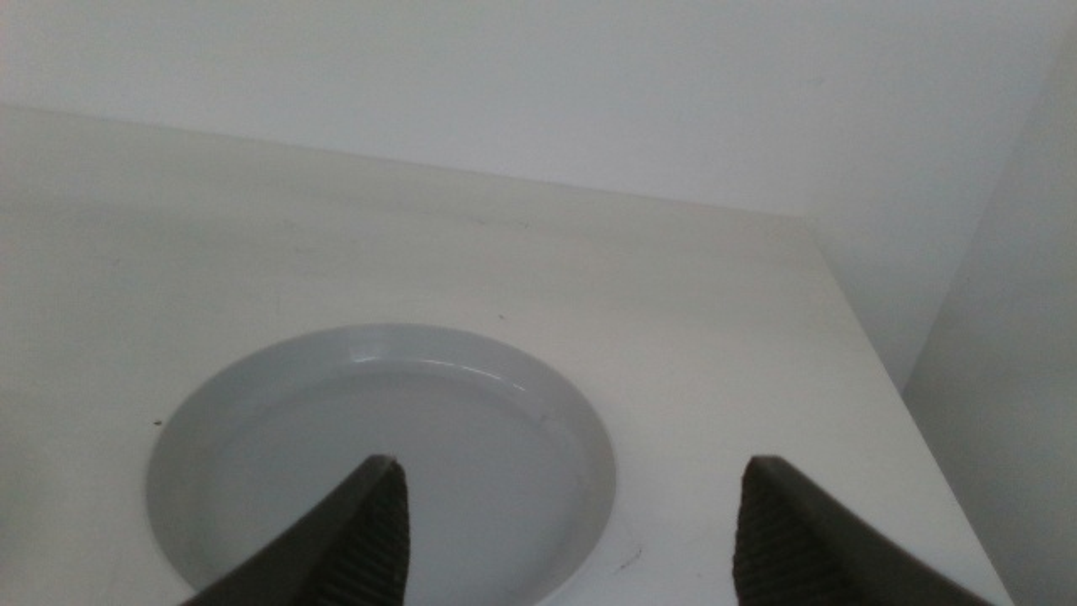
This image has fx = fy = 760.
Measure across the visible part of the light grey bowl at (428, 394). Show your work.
Physical span ~ 18.8 cm
Edge pixels: (156, 444), (614, 481)
Span in pixels = sqrt((614 - 156)**2 + (481 - 444)**2) = 459 px
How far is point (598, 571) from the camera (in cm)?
30.0
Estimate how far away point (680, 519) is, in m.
0.33
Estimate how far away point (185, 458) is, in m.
0.31
